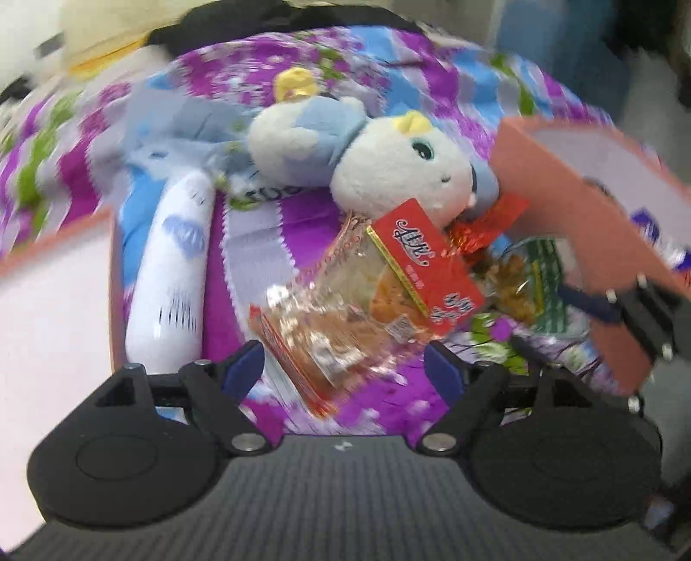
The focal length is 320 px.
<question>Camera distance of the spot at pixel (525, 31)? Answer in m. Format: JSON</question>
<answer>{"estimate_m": 1.158}</answer>
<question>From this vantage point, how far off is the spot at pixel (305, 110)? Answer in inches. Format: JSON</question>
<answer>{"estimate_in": 10.8}</answer>
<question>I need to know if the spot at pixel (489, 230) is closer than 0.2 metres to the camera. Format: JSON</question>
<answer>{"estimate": false}</answer>
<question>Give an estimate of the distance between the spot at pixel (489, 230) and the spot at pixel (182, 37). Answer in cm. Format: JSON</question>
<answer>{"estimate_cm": 78.5}</answer>
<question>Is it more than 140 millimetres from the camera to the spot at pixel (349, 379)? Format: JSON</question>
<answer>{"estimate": true}</answer>
